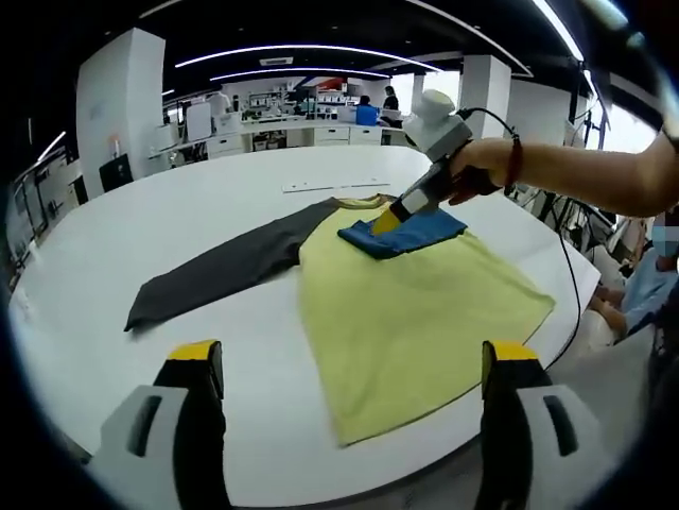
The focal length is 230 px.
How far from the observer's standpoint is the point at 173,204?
477mm

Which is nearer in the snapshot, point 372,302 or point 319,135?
point 372,302

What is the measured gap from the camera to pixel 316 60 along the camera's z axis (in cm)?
477.3

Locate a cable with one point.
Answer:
[572,274]

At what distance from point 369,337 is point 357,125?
257.2cm

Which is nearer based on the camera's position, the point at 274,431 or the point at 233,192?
the point at 274,431

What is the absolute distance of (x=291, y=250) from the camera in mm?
331

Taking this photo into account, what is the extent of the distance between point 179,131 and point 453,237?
9.030 feet

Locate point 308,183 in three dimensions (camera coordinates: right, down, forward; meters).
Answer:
(-0.112, -0.180, 0.583)

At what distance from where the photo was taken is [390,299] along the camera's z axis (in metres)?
0.268

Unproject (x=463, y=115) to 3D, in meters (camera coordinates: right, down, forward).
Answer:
(0.138, -0.163, 0.211)

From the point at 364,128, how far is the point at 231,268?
2.471 m

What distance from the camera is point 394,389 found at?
175mm

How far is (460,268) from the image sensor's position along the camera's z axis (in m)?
0.323

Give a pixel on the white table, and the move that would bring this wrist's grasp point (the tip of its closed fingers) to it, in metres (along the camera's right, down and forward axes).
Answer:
(159, 223), offset (-0.455, -0.113, 0.269)

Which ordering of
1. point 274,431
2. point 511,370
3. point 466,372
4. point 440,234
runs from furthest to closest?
1. point 440,234
2. point 466,372
3. point 274,431
4. point 511,370

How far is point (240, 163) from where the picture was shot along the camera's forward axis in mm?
788

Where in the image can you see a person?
(636, 288)

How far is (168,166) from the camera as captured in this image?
1.861 meters

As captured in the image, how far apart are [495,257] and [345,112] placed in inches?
115.43

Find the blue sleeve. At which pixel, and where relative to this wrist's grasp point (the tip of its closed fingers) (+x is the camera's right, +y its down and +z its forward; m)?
(408,235), offset (0.106, -0.075, 0.255)
